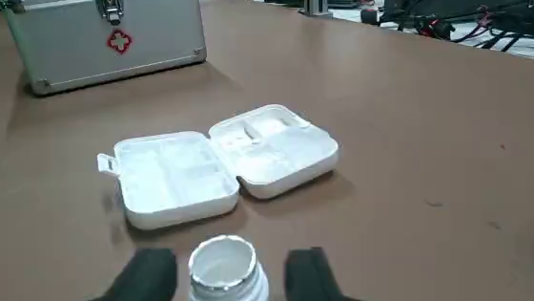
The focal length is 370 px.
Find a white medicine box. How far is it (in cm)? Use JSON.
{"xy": [178, 177], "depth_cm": 26.9}
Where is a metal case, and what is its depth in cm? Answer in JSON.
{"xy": [95, 21], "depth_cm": 48.3}
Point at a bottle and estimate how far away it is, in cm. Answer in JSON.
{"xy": [227, 291], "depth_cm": 13.1}
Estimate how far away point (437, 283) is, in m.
0.186
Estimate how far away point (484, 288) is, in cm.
18.1
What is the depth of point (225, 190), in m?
0.247
